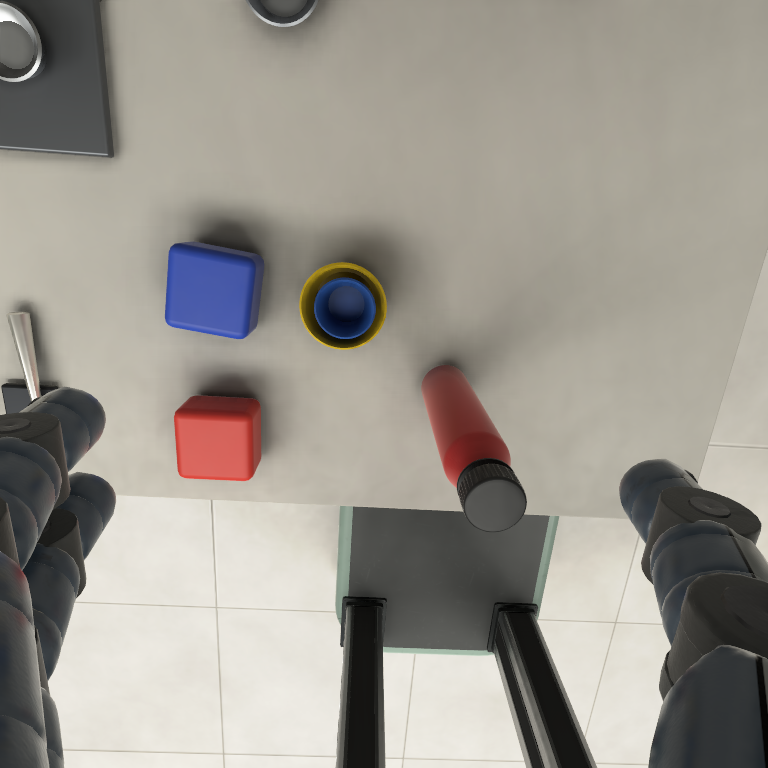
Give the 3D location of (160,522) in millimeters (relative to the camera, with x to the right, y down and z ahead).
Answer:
(-613, 380, 1347)

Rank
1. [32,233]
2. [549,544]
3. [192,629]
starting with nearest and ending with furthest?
[32,233]
[549,544]
[192,629]

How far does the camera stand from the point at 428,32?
275 mm

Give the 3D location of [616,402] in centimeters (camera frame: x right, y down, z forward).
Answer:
(16.4, 1.3, 34.7)

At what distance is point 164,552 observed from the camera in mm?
1377

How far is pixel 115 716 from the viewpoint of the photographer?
156.6cm

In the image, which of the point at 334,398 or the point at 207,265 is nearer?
the point at 207,265

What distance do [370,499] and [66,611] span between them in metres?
0.285

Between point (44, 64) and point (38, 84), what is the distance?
12mm

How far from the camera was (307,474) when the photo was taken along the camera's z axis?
0.360 m

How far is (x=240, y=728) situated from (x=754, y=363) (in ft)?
6.098

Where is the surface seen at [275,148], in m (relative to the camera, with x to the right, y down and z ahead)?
(-0.064, -0.140, 0.292)

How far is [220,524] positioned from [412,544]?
0.582m

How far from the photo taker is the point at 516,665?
99.2 cm

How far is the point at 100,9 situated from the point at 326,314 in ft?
0.669

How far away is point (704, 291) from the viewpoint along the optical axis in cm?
32.4

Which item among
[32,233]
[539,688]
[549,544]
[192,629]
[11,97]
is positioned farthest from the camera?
[192,629]

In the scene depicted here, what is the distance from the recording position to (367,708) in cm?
87.6

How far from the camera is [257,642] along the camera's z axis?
4.870 feet

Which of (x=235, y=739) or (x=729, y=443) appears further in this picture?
(x=235, y=739)

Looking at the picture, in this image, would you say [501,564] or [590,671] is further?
[590,671]

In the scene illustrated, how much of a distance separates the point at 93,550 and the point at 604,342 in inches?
58.91

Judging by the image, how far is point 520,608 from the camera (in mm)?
1130
